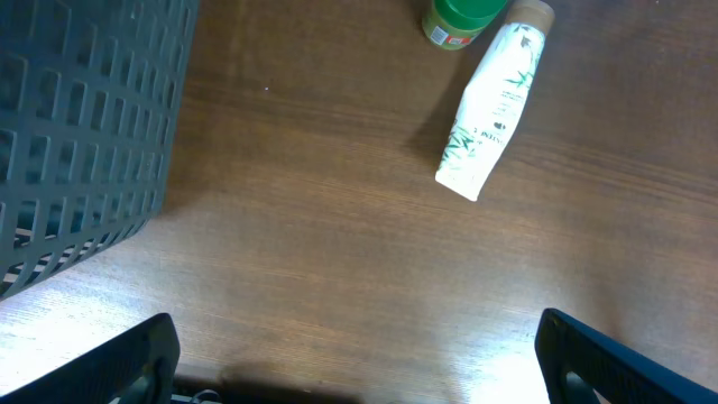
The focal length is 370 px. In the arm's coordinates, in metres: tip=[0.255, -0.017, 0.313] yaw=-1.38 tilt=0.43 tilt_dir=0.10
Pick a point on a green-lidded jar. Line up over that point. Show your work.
Green-lidded jar: at (457, 18)
Where the gripper would land: (347, 224)
Offset right in the image ≈ 0.102 m
Offset up in the image ≈ 0.204 m
Image right, in the arm's axes = (cos(yaw), sin(yaw)) = (cos(-1.38), sin(-1.38)) = (0.190, -0.982)
Image up, in the arm's axes = (-sin(yaw), cos(yaw)) = (0.982, 0.190)
Move = offset right · image right + offset up · image up = 0.102 · (0.190, -0.982) + 0.204 · (0.982, 0.190) = (0.220, -0.061) m
New position = tip + move = (0.255, -0.017) + (0.220, -0.061) = (0.475, -0.078) m
Distance to move = √(0.220² + (-0.061)²) = 0.228 m
Lined up before moving (within 0.02 m)? 0.228 ≥ 0.02, so no
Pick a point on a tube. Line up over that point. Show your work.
Tube: at (495, 97)
Where the gripper would land: (347, 224)
Offset right in the image ≈ 0.157 m
Offset up in the image ≈ 0.142 m
Image right, in the arm's axes = (cos(yaw), sin(yaw)) = (cos(-1.38), sin(-1.38)) = (0.190, -0.982)
Image up, in the arm's axes = (-sin(yaw), cos(yaw)) = (0.982, 0.190)
Move = offset right · image right + offset up · image up = 0.157 · (0.190, -0.982) + 0.142 · (0.982, 0.190) = (0.169, -0.127) m
New position = tip + move = (0.255, -0.017) + (0.169, -0.127) = (0.424, -0.144) m
Distance to move = √(0.169² + (-0.127)²) = 0.211 m
Lined up before moving (within 0.02 m)? 0.211 ≥ 0.02, so no
